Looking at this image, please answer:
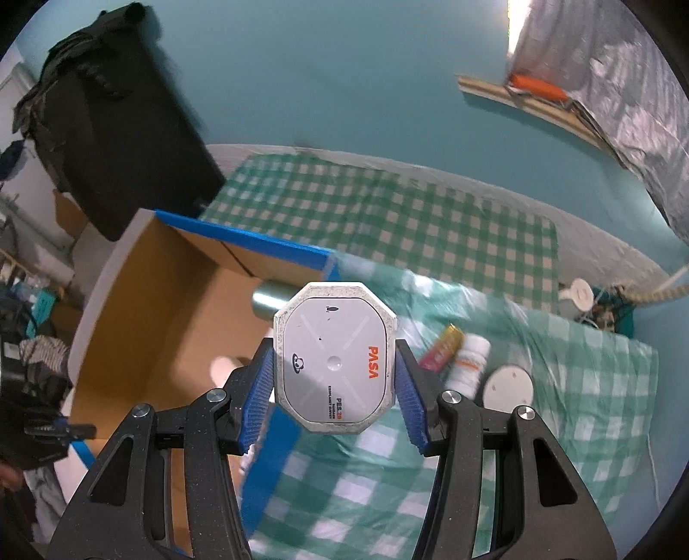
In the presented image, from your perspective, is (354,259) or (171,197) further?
(171,197)

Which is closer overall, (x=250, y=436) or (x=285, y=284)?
(x=250, y=436)

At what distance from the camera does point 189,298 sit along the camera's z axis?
314mm

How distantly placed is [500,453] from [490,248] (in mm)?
697

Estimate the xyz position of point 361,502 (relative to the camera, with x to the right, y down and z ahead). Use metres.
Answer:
(0.026, 0.215, 0.187)

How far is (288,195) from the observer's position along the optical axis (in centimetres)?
83.2

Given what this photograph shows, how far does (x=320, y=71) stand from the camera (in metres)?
0.536

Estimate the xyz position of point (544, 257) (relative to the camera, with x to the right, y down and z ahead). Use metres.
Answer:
(0.594, -0.061, 0.574)

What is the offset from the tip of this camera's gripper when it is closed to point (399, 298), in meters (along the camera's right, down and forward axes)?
(0.068, -0.016, 0.143)

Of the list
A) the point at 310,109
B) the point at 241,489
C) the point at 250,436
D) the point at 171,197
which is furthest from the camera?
the point at 171,197

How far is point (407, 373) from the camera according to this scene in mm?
91

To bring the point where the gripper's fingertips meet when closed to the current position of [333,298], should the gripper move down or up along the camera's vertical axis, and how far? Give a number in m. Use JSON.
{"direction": "up", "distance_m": 0.028}

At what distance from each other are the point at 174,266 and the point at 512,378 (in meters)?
0.392

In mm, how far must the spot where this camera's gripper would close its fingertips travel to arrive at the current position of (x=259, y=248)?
120

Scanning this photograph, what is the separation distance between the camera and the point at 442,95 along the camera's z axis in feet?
1.569

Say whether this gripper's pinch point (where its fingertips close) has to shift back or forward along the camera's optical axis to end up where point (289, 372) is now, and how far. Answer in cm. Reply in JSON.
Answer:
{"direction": "back", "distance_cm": 2.0}

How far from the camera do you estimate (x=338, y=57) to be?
0.481m

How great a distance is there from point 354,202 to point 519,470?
29.86 inches

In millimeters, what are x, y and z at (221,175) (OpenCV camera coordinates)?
(-553, -509, 1162)

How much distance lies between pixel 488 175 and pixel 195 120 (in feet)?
3.627

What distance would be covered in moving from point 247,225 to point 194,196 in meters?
0.489

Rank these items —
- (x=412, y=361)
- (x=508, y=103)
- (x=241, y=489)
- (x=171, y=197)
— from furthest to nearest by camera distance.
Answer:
(x=171, y=197), (x=508, y=103), (x=241, y=489), (x=412, y=361)

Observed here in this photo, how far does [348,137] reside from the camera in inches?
28.67

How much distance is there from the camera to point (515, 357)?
22.2 centimetres

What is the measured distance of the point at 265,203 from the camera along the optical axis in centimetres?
83.5

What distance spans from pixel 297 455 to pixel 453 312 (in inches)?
8.47

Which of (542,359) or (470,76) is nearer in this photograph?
(542,359)
